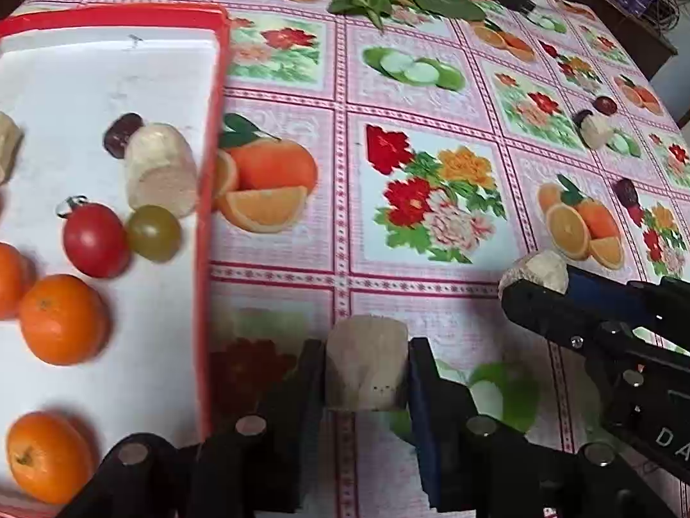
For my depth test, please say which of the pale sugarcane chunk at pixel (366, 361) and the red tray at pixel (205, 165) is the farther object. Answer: the red tray
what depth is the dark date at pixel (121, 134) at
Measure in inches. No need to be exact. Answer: about 7in
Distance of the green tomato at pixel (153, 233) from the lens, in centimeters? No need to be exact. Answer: about 15cm
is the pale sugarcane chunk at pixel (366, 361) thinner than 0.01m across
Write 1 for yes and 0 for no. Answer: 0
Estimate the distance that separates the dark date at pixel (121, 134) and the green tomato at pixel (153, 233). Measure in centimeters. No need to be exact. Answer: about 7cm
